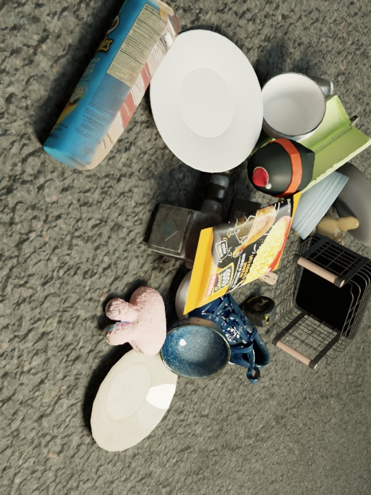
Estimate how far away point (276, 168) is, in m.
0.968
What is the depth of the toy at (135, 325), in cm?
96.4
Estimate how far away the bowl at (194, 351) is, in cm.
103.6
